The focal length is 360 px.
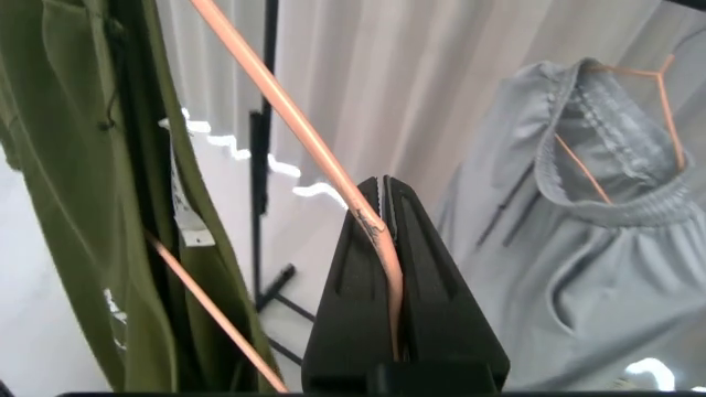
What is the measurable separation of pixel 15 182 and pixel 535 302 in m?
1.743

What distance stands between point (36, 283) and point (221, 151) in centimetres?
88.3

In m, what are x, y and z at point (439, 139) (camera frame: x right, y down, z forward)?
(0.311, -0.207, 1.251)

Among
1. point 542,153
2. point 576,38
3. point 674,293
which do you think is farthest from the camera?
point 576,38

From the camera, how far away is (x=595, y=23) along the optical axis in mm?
852

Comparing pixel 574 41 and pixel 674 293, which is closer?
pixel 674 293

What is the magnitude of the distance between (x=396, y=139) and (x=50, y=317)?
1231 mm

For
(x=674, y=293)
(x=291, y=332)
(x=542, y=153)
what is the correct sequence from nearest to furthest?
(x=674, y=293), (x=542, y=153), (x=291, y=332)

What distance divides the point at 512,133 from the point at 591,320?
287mm

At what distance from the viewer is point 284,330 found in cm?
115.6

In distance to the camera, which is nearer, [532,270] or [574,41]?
[532,270]

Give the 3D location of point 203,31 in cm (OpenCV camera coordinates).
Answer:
(-60.8, -68.5, 144.4)

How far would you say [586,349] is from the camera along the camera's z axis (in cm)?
43.0

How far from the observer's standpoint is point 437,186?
136.1 cm

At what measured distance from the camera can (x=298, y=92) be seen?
1.416 m

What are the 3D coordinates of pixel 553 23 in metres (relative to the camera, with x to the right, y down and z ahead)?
(0.519, -0.448, 0.901)

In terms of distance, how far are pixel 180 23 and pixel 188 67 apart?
0.193m

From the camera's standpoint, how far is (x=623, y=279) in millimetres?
391

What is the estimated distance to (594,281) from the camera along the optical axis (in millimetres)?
414

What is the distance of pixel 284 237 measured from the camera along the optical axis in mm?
1439

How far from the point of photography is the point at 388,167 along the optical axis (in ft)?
4.676

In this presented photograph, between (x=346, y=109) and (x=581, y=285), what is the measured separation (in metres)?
1.096
